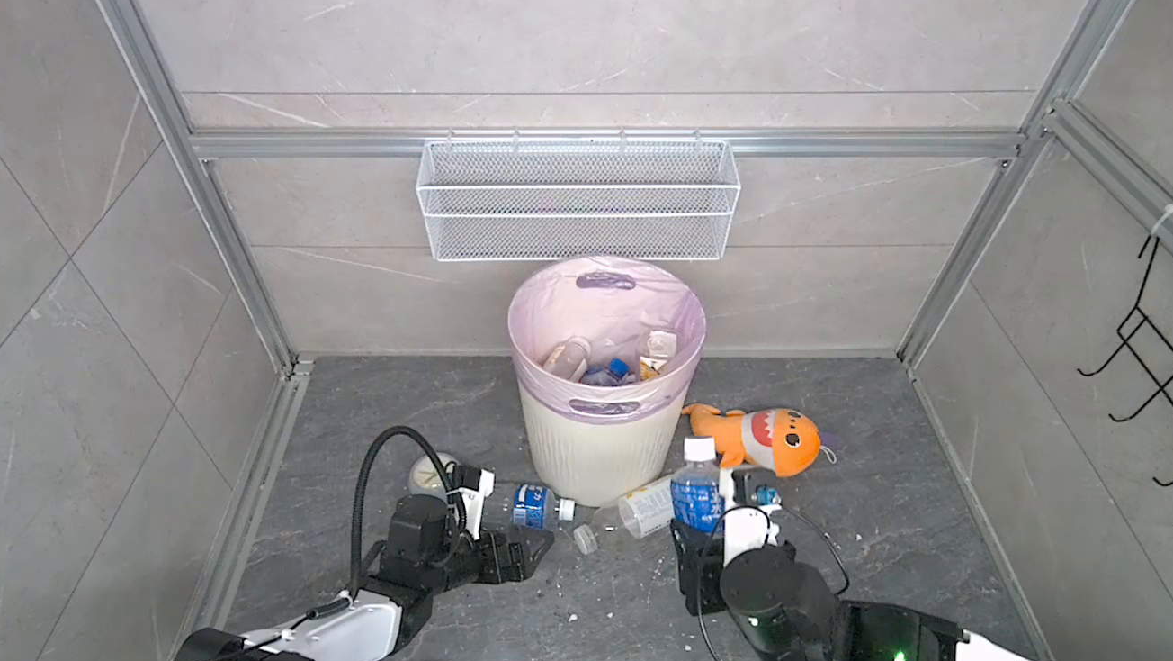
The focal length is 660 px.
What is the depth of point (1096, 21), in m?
0.81
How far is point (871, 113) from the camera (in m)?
0.92
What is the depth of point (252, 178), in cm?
98.6
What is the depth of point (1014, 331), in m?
1.00
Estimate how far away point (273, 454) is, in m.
1.12
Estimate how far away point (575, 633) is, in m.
0.90
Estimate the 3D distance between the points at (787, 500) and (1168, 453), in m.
0.45
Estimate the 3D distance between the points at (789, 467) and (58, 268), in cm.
97.1
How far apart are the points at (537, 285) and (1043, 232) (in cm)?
72.3
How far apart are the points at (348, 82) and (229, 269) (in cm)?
38.2
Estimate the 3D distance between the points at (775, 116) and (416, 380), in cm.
72.6
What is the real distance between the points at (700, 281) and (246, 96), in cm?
73.2
